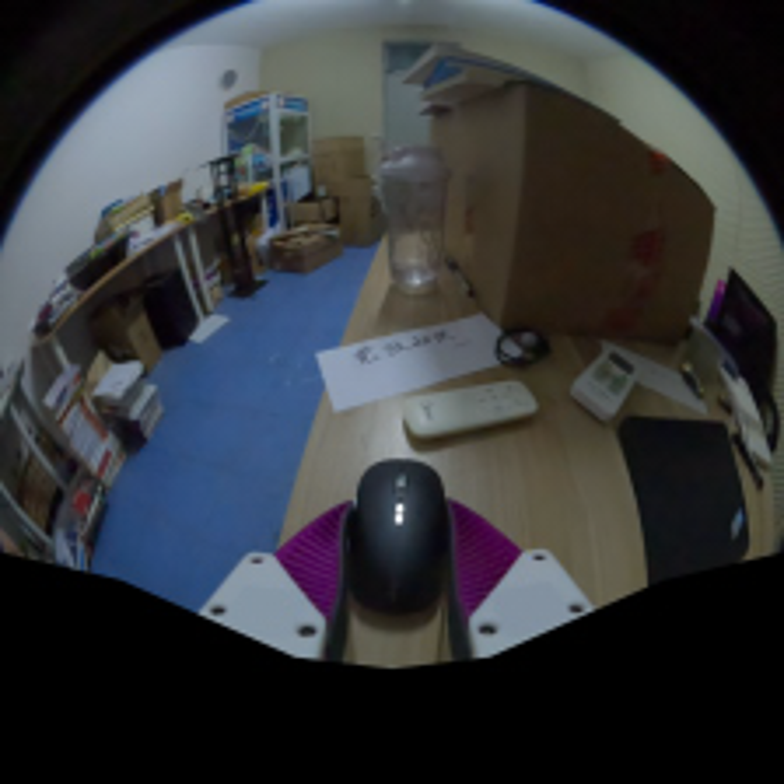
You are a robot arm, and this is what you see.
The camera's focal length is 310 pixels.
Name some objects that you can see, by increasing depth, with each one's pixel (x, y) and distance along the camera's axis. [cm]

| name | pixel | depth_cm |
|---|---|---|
| white remote control | [435, 414] | 24.2 |
| white calculator | [603, 386] | 25.9 |
| clear plastic jar | [414, 180] | 30.2 |
| white paper sheet | [414, 358] | 31.6 |
| large brown cardboard box | [295, 250] | 216.8 |
| large brown cardboard box | [341, 159] | 222.9 |
| large brown cardboard box | [362, 218] | 261.5 |

